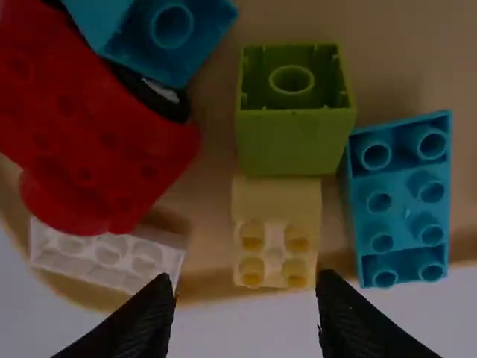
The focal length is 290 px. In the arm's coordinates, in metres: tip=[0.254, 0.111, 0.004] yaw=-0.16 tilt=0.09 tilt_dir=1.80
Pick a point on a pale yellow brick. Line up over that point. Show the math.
Pale yellow brick: at (276, 253)
Going straight down, the gripper lands at: (247, 256)
Error right in the picture ≈ 0.011 m
Error up in the picture ≈ 0.001 m
Picture right, in the arm's axes = (cos(yaw), sin(yaw)) = (cos(-0.16), sin(-0.16)) = (0.987, -0.159)
Picture up, in the arm's axes = (-sin(yaw), cos(yaw)) = (0.159, 0.987)
Move = error right × picture right + error up × picture up = 0.011 × (0.987, -0.159) + 0.001 × (0.159, 0.987) = (0.011, -0.001) m
Goal = tip + move = (0.254, 0.111) + (0.011, -0.001) = (0.265, 0.110) m
Length of the move = √(0.011² + (-0.001)²) = 0.011 m
Lined up to begin with (within 0.02 m)? 0.011 < 0.02, so yes
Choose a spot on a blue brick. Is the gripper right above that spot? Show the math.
Blue brick: at (403, 198)
Going straight down, the gripper lands at: (247, 256)
Error right in the picture ≈ 0.053 m
Error up in the picture ≈ 0.026 m
Picture right, in the arm's axes = (cos(yaw), sin(yaw)) = (cos(-0.16), sin(-0.16)) = (0.987, -0.159)
Picture up, in the arm's axes = (-sin(yaw), cos(yaw)) = (0.159, 0.987)
Move = error right × picture right + error up × picture up = 0.053 × (0.987, -0.159) + 0.026 × (0.159, 0.987) = (0.056, 0.017) m
Goal = tip + move = (0.254, 0.111) + (0.056, 0.017) = (0.310, 0.128) m
Length of the move = √(0.056² + 0.017²) = 0.059 m
Lined up (within 0.02 m)? 0.059 ≥ 0.02, so no
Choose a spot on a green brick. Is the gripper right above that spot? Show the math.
Green brick: at (295, 142)
Going straight down, the gripper lands at: (247, 256)
Error right in the picture ≈ 0.015 m
Error up in the picture ≈ 0.046 m
Picture right, in the arm's axes = (cos(yaw), sin(yaw)) = (cos(-0.16), sin(-0.16)) = (0.987, -0.159)
Picture up, in the arm's axes = (-sin(yaw), cos(yaw)) = (0.159, 0.987)
Move = error right × picture right + error up × picture up = 0.015 × (0.987, -0.159) + 0.046 × (0.159, 0.987) = (0.022, 0.043) m
Goal = tip + move = (0.254, 0.111) + (0.022, 0.043) = (0.276, 0.154) m
Length of the move = √(0.022² + 0.043²) = 0.048 m
Lined up (within 0.02 m)? 0.048 ≥ 0.02, so no
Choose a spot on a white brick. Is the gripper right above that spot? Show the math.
White brick: at (105, 257)
Going straight down, the gripper lands at: (247, 256)
Error right in the picture ≈ -0.060 m
Error up in the picture ≈ -0.007 m
Picture right, in the arm's axes = (cos(yaw), sin(yaw)) = (cos(-0.16), sin(-0.16)) = (0.987, -0.159)
Picture up, in the arm's axes = (-sin(yaw), cos(yaw)) = (0.159, 0.987)
Move = error right × picture right + error up × picture up = -0.060 × (0.987, -0.159) + (-0.007) × (0.159, 0.987) = (-0.060, 0.003) m
Goal = tip + move = (0.254, 0.111) + (-0.060, 0.003) = (0.194, 0.114) m
Length of the move = √((-0.060)² + 0.003²) = 0.060 m
Lined up (within 0.02 m)? 0.060 ≥ 0.02, so no
